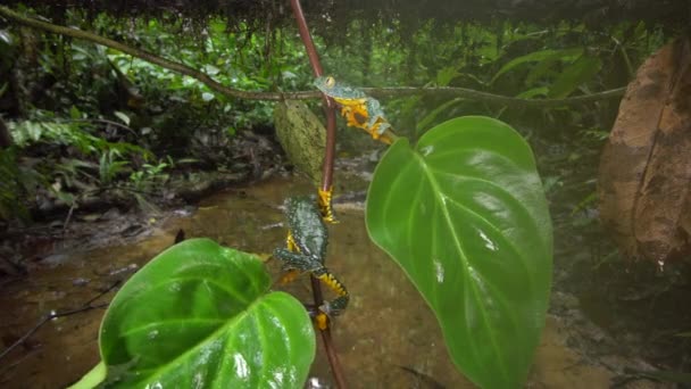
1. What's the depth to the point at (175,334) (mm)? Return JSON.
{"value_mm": 249}
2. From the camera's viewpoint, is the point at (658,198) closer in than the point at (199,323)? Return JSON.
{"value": false}
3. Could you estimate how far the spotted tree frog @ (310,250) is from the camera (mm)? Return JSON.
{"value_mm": 287}
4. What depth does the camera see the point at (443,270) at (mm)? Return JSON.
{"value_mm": 281}
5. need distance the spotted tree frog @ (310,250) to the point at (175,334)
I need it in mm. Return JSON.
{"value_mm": 84}
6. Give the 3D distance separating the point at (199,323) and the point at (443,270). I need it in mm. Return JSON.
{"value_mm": 135}
